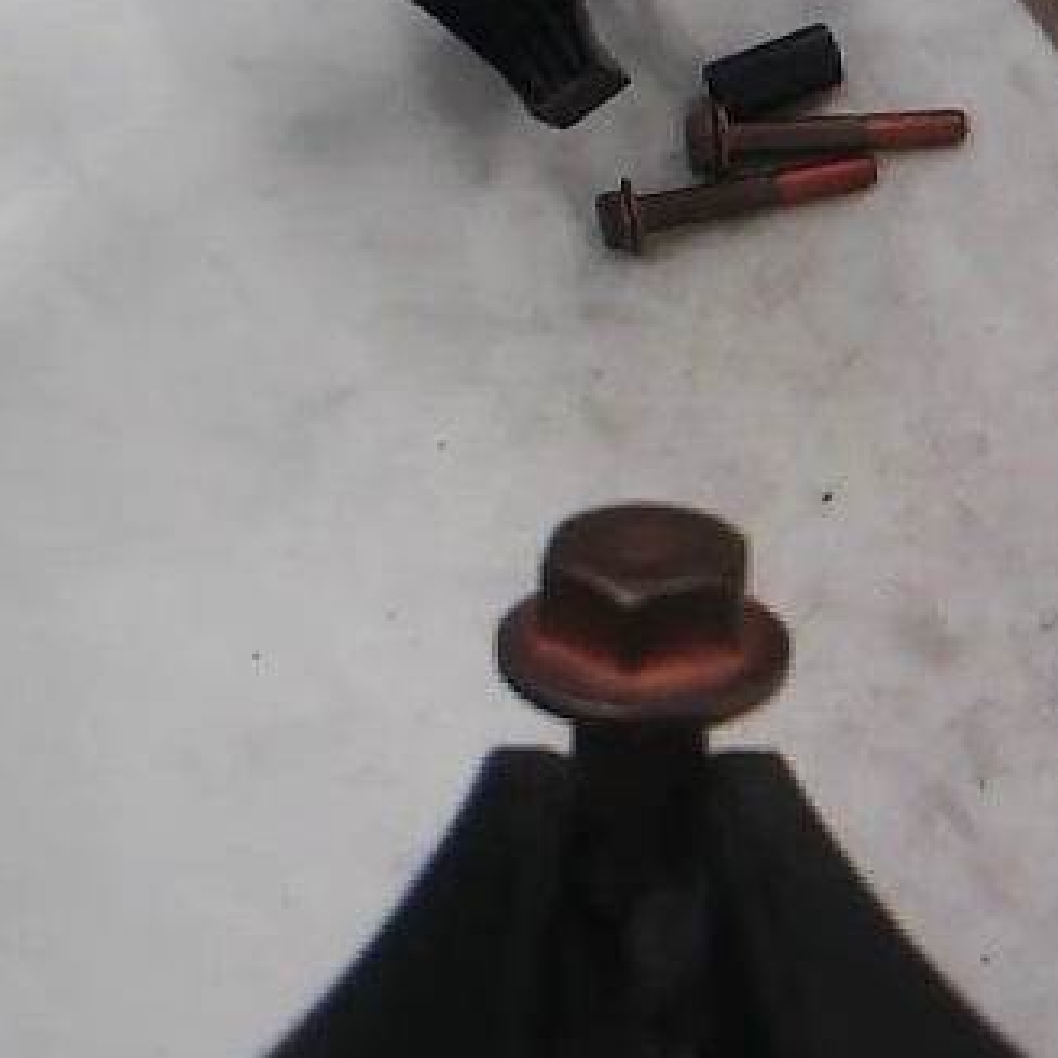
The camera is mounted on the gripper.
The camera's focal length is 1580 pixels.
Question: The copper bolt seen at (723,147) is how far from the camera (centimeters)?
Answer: The depth is 40.7 centimeters.

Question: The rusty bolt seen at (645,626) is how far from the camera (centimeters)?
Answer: The depth is 10.0 centimeters.

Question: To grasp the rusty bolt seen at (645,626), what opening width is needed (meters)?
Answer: Looks like 0.017 meters.

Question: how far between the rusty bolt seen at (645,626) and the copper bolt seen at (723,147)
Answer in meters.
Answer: 0.319 meters or so.

